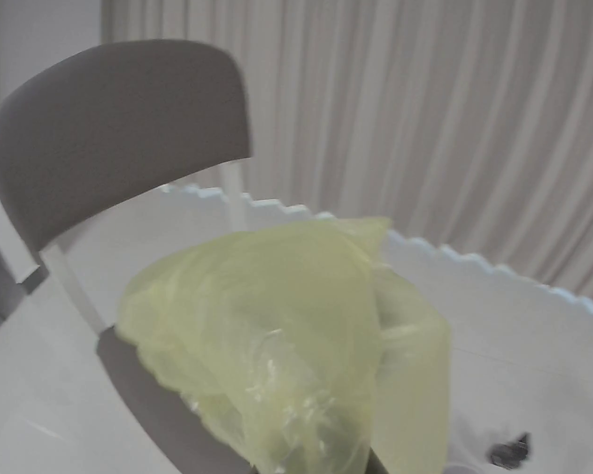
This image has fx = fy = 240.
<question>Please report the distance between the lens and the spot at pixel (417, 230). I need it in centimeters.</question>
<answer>133.5 centimeters</answer>
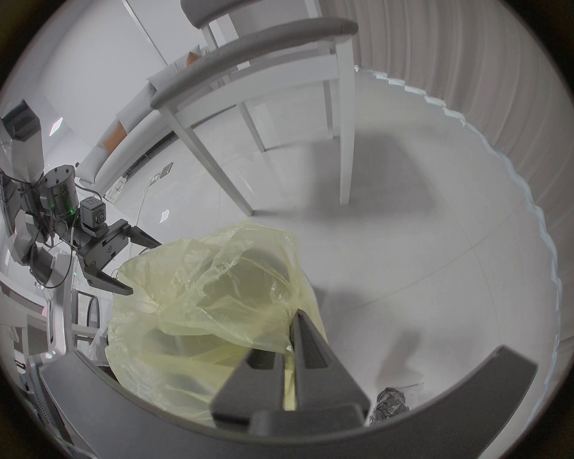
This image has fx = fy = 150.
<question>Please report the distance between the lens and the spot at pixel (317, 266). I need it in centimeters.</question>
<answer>41.2 centimeters</answer>
